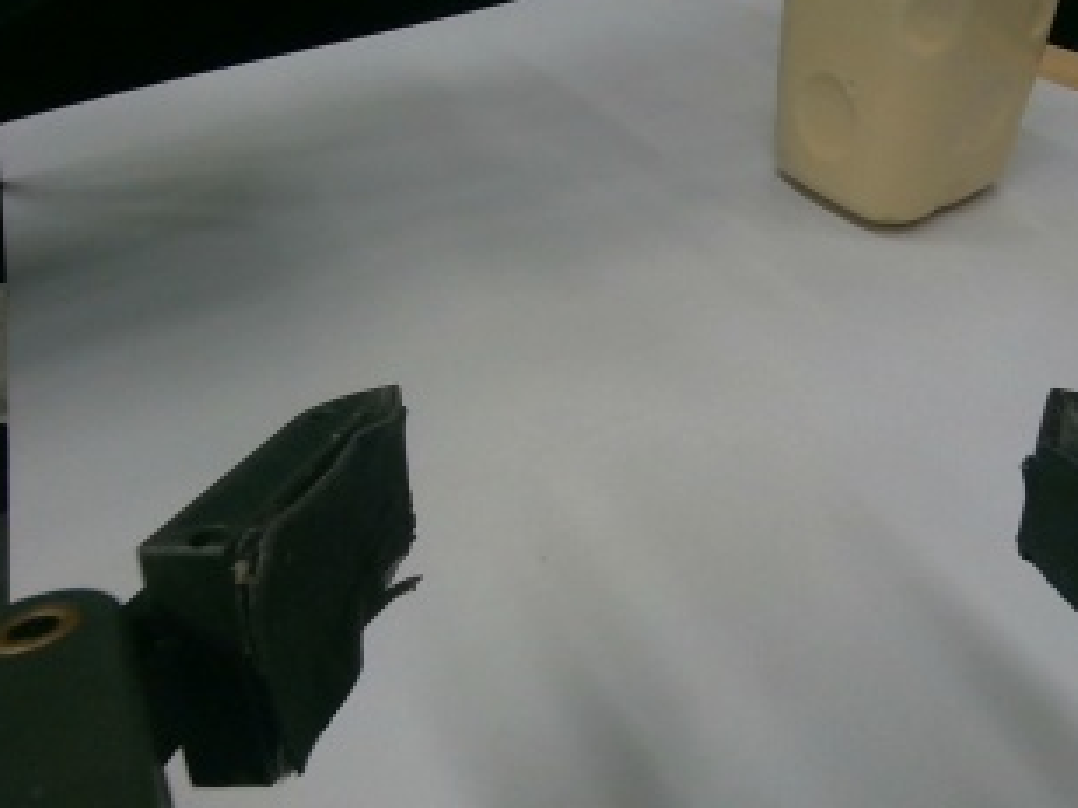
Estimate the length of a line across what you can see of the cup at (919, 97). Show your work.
Actual size ≈ 9.6 cm
Endpoints: (778, 97), (1027, 97)
Size in pixels = 1027 − 778 = 249 px
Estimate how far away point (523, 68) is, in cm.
46.3
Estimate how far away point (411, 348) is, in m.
0.276
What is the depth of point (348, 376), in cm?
26.8
